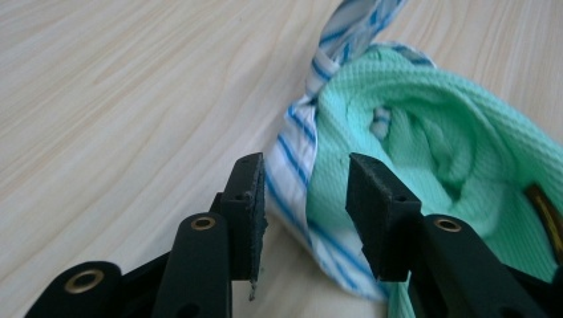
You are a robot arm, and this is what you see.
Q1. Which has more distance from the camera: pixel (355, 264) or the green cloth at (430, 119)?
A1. The green cloth at (430, 119), it's more distant.

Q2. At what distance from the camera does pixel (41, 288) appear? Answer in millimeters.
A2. It's roughly 120 mm from the lens.

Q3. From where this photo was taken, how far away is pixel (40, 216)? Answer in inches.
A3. Somewhere near 5.2 in.

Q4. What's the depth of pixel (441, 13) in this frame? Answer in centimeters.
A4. About 23.2 cm.

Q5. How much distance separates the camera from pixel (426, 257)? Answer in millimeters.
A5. That's 65 mm.

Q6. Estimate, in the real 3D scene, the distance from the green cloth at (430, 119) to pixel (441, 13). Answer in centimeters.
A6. It's about 13.4 cm.

